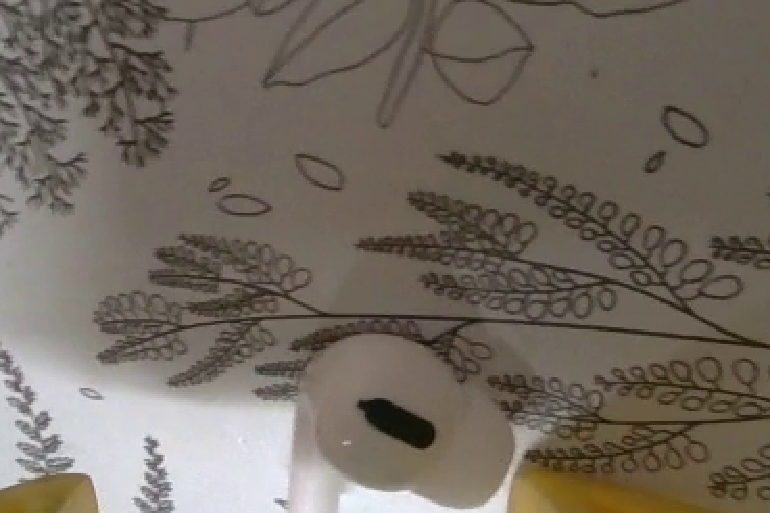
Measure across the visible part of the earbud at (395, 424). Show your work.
True size ≈ 2.4 cm
Opposite edges: (293, 444), (494, 406)
Apparent size = sqrt((494 - 293)^2 + (444 - 406)^2) = 205 px
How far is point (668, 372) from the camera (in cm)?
8.0
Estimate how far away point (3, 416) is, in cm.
11.9
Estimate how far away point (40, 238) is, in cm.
10.3
